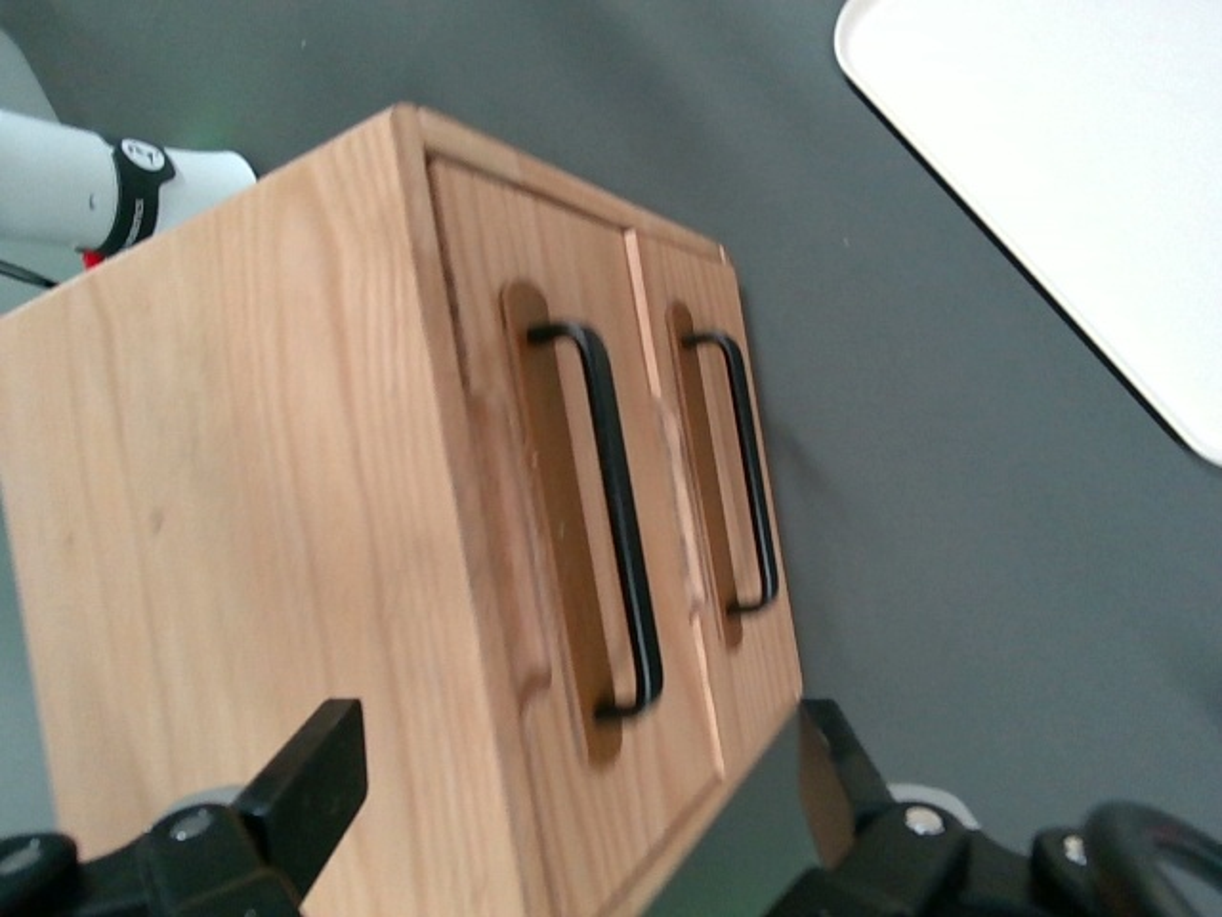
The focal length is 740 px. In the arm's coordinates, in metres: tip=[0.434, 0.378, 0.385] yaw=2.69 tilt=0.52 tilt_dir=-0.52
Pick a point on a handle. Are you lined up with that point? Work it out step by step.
Handle: at (596, 363)
Where the gripper would land: (901, 482)
Gap right in the picture ≈ -0.072 m
Gap up in the picture ≈ 0.078 m
Picture right, in the arm's axes = (cos(yaw), sin(yaw)) = (cos(2.69), sin(2.69)) = (-0.900, 0.436)
Picture up, in the arm's axes = (-sin(yaw), cos(yaw)) = (-0.436, -0.900)
Move = gap right * picture right + gap up * picture up = -0.072 * (-0.900, 0.436) + 0.078 * (-0.436, -0.900) = (0.031, -0.102) m
New position = tip + move = (0.434, 0.378) + (0.031, -0.102) = (0.465, 0.276) m
Distance to move = sqrt(0.031^2 + (-0.102)^2) = 0.107 m
Lined up (within 0.02 m)? 0.107 >= 0.02, so no
